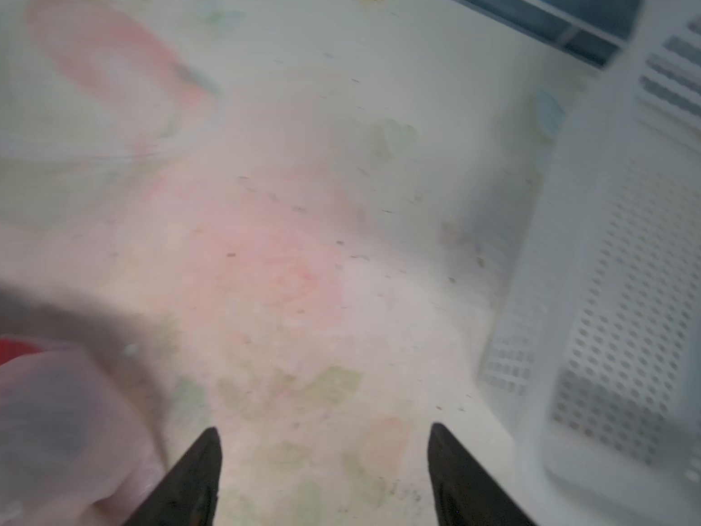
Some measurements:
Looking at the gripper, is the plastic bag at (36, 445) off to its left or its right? left
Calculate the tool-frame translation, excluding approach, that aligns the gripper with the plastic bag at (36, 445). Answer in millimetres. left: 155 mm, down: 72 mm
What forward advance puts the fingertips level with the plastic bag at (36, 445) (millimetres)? 45 mm
